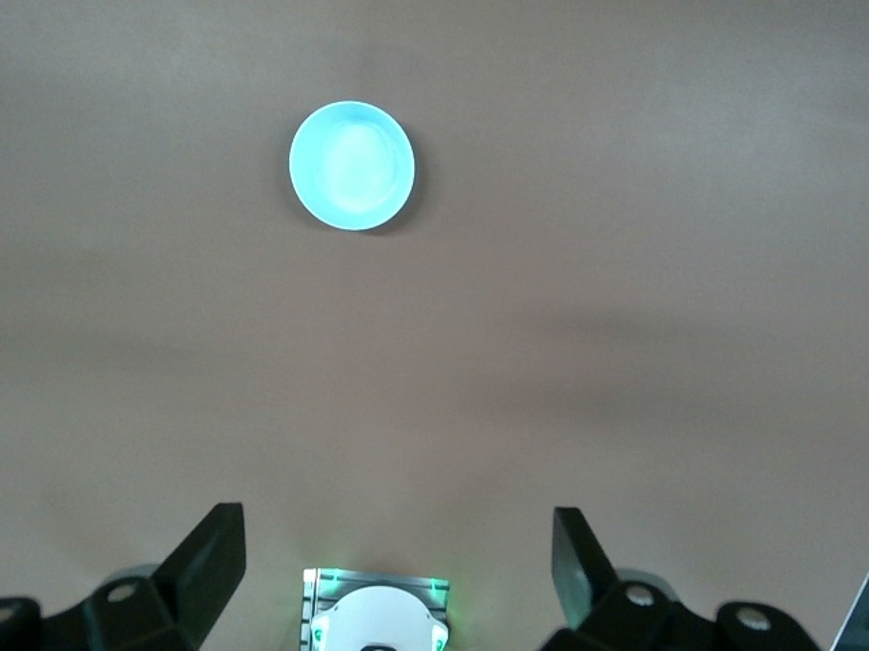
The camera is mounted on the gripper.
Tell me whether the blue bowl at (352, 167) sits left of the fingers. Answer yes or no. yes
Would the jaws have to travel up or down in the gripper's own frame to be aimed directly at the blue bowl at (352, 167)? up
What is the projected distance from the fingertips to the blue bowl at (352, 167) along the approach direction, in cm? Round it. 40 centimetres
